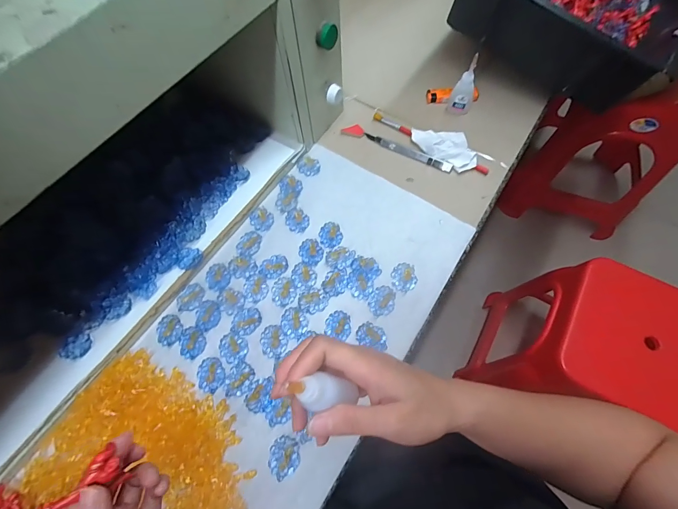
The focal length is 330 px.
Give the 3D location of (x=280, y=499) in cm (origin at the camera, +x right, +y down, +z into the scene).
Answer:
(-5.8, 24.0, 32.7)

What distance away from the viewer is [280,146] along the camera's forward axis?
1.634ft

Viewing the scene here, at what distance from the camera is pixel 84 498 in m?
0.205

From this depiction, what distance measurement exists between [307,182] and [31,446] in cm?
43.6

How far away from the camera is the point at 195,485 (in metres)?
0.330

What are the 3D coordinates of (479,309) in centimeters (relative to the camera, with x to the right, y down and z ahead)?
(46.8, 18.3, 111.2)

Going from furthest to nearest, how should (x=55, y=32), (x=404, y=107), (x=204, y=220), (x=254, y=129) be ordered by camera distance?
(x=404, y=107)
(x=254, y=129)
(x=204, y=220)
(x=55, y=32)

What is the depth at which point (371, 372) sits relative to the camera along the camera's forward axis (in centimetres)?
21.3

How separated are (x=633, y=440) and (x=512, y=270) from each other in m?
1.033

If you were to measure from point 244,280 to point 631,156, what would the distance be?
1.480 meters

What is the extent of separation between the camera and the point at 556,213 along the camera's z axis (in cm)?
124.5

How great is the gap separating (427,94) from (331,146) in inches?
7.31

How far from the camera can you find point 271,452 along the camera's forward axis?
1.127ft

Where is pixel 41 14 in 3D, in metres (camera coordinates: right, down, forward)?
(-0.184, -0.149, 0.206)

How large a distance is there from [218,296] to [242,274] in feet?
0.130

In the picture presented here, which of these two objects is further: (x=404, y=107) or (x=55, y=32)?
(x=404, y=107)

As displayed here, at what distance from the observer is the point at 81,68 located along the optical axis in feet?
0.715

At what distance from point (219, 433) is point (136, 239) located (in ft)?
0.824

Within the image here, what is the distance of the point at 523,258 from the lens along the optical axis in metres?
1.219

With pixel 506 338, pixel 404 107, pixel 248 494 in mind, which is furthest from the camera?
pixel 506 338

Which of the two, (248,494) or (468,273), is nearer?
(248,494)

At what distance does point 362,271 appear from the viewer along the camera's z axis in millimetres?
420

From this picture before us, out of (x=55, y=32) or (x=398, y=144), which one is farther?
(x=398, y=144)
